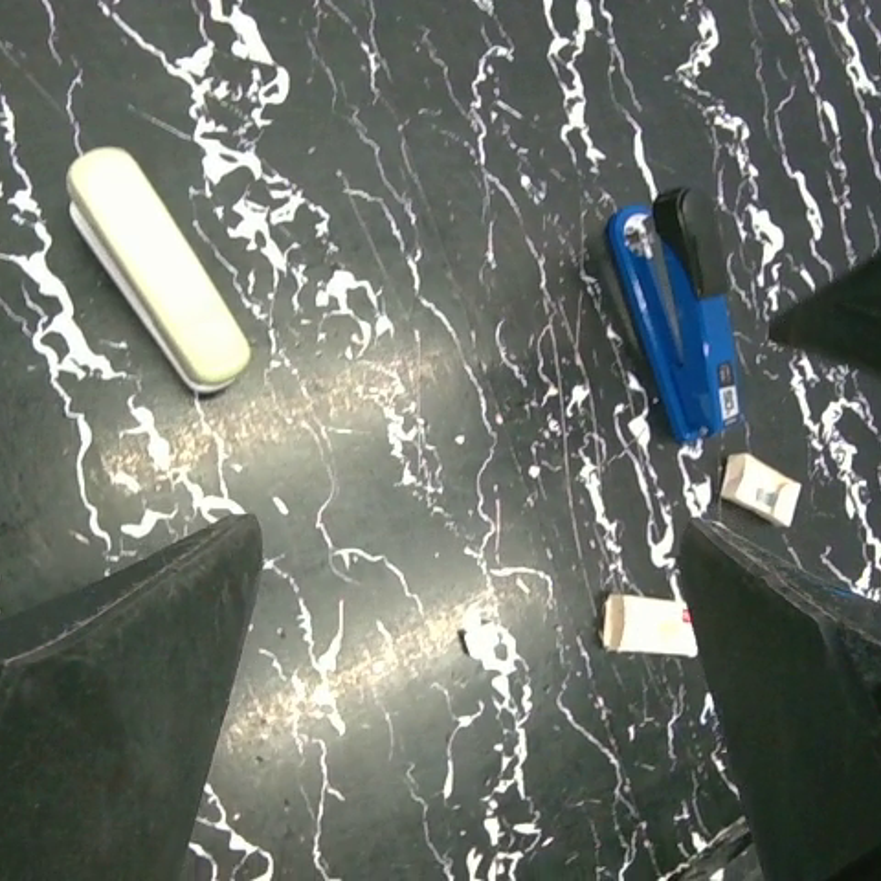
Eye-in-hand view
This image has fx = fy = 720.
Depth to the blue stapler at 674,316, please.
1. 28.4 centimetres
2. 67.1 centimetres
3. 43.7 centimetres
3
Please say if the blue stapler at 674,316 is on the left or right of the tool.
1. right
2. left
1
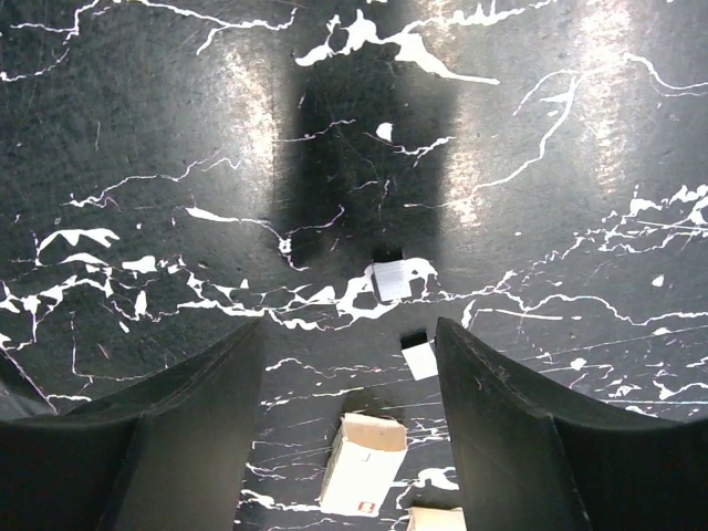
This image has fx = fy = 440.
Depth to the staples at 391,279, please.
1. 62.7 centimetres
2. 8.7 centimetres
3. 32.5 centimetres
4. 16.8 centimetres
4
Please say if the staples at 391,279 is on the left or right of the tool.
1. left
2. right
2
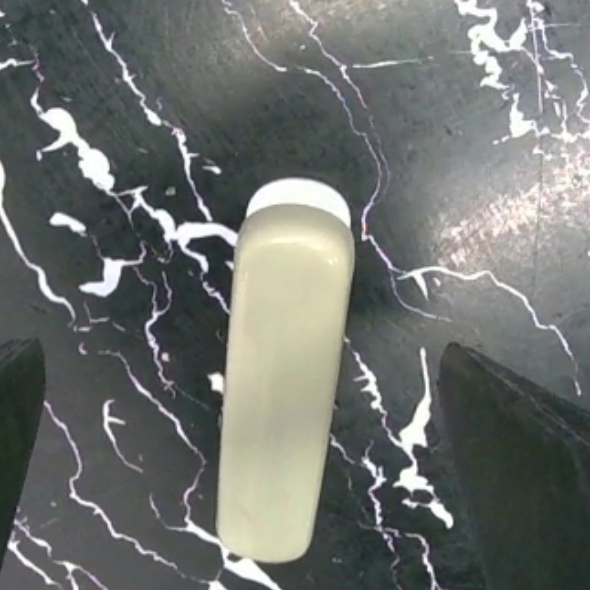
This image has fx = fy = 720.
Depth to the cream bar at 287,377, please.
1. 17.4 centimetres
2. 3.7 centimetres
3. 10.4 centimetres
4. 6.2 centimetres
1
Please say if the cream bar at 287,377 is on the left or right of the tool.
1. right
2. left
1
